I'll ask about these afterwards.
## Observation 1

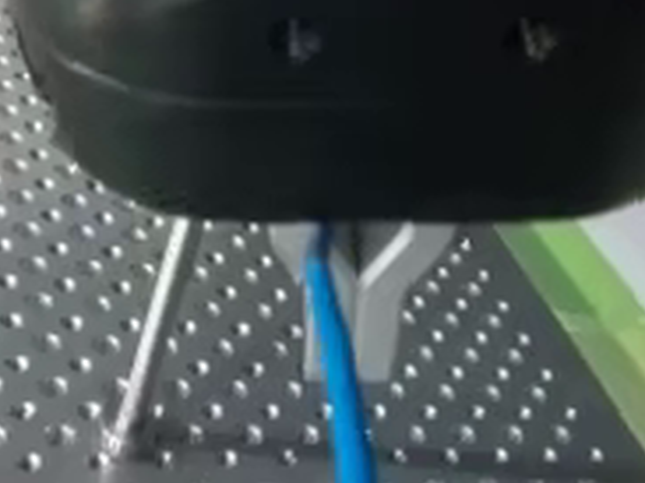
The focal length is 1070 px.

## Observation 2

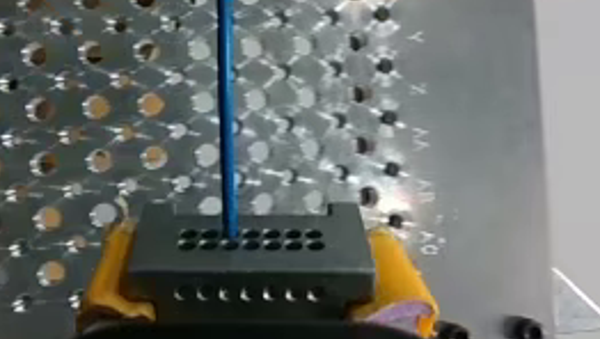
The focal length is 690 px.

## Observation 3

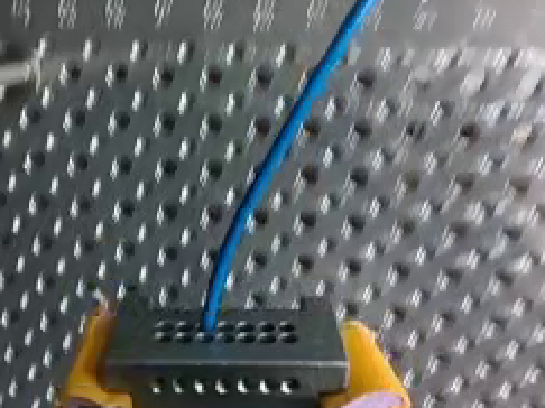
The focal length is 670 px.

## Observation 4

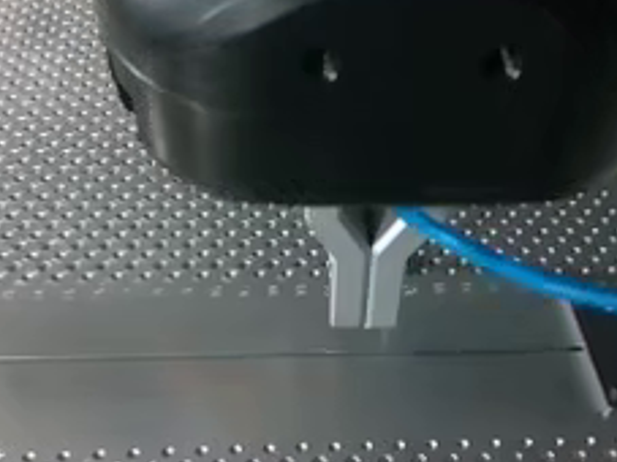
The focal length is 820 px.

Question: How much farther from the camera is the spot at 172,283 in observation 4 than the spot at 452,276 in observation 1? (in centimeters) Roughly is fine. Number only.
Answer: 13

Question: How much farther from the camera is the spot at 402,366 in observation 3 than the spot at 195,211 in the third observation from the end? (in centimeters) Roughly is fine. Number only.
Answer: 4

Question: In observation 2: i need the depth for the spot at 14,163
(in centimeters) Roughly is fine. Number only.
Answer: 24

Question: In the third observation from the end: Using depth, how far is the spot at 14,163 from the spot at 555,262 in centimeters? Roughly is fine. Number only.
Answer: 22

